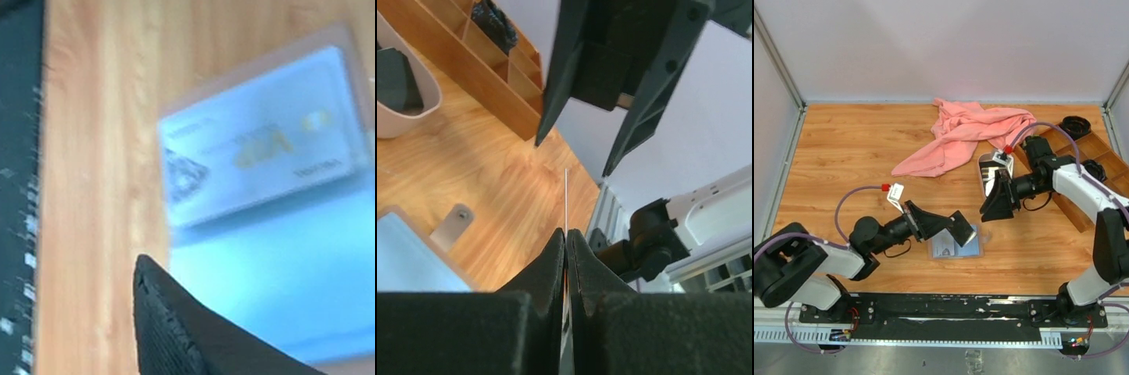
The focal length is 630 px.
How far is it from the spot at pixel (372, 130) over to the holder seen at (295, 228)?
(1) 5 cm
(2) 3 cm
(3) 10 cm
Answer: 1
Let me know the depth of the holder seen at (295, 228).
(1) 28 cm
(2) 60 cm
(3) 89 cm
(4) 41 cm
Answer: 1
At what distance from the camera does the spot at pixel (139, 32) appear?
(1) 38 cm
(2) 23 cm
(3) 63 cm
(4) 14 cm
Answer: 1
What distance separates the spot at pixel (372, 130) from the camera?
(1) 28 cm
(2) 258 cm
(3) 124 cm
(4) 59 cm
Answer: 1
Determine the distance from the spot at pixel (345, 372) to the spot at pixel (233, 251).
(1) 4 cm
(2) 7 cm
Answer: 2
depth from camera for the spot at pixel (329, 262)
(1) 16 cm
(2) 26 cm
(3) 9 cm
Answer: 2
